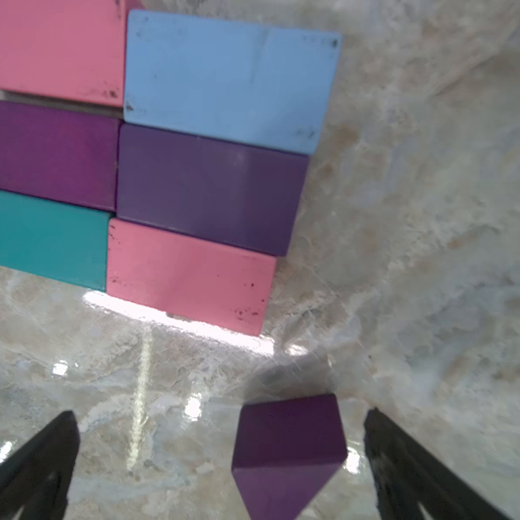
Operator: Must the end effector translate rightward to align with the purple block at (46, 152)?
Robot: no
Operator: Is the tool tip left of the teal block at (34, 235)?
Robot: no
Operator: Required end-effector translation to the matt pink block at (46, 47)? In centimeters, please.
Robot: 5.9 centimetres left, 10.3 centimetres up, 5.0 centimetres forward
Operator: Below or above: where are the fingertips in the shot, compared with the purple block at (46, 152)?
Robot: below
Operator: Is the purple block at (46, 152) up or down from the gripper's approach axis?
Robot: up
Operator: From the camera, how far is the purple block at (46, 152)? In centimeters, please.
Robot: roughly 10.5 centimetres
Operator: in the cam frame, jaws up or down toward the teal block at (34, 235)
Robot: up
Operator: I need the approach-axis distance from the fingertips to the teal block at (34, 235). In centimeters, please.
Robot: roughly 4.4 centimetres
